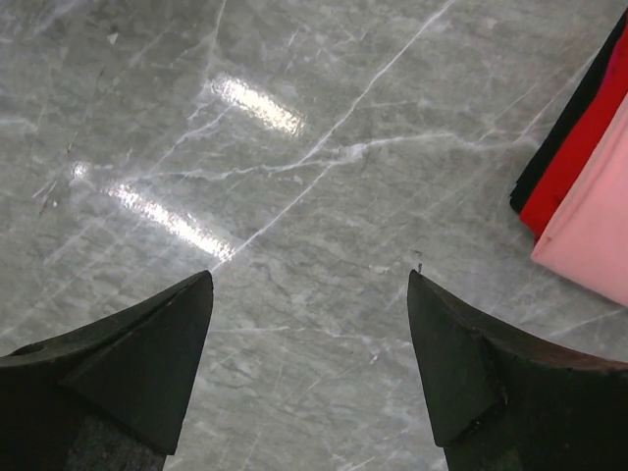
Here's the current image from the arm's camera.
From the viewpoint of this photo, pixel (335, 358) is 13.9 inches away.
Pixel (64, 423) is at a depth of 2.6 inches.
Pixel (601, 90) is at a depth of 10.8 inches.
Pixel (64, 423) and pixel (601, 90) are 13.8 inches apart.
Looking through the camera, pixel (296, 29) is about 12.5 inches away.
